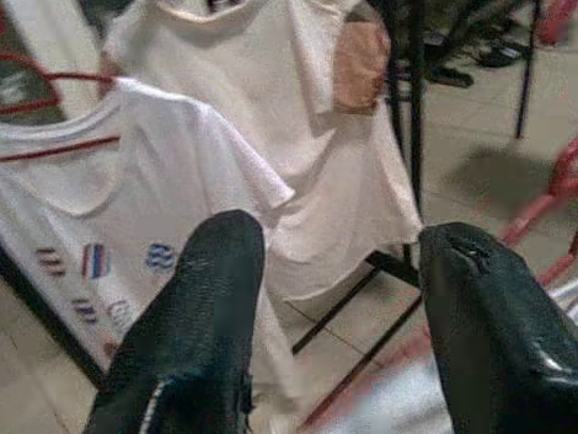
proximity winner point (344,235) vs point (121,221)	point (121,221)
proximity winner point (151,161) vs point (146,73)	point (151,161)
proximity winner point (335,342) vs point (41,290)	point (41,290)
point (261,208) z distance from camera (mm)	581
